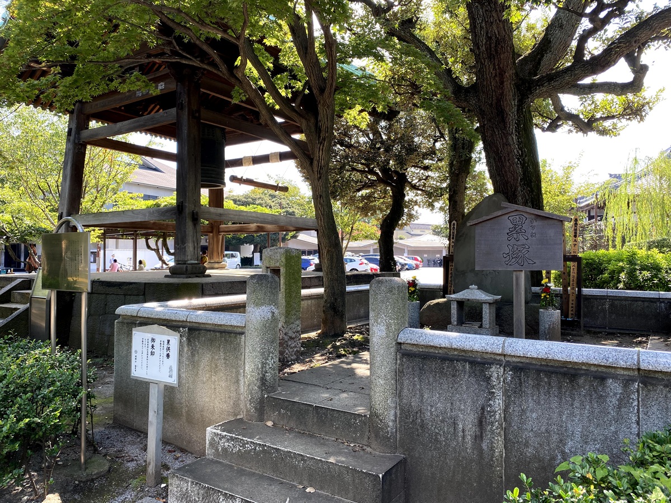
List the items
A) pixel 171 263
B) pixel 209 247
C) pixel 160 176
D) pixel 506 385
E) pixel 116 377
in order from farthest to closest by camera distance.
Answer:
1. pixel 160 176
2. pixel 171 263
3. pixel 209 247
4. pixel 116 377
5. pixel 506 385

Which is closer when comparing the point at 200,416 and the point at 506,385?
the point at 506,385

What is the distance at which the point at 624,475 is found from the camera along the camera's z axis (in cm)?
217

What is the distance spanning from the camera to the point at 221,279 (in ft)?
29.7

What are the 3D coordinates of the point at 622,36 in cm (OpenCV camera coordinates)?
(530, -398, 821)

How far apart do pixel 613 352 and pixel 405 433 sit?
1.67 metres

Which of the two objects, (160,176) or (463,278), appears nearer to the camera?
(463,278)

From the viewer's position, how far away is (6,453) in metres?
4.03

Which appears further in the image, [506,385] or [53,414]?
[53,414]

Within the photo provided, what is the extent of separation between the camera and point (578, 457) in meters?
2.33

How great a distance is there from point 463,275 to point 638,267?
3.48m

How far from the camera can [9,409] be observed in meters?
3.93

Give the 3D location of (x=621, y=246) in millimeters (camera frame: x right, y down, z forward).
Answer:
(12000, -223, 18609)

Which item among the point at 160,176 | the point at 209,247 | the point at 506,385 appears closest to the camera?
the point at 506,385

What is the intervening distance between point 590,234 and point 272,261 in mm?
26962

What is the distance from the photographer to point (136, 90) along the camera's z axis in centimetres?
952

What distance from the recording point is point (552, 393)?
311 cm

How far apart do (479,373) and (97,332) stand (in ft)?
27.6

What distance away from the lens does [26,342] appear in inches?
214

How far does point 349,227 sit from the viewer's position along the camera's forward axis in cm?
2612

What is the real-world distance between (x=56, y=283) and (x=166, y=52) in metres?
4.89

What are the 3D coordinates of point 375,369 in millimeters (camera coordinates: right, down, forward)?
(344, 1017, 3812)

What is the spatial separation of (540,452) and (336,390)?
2.13 meters
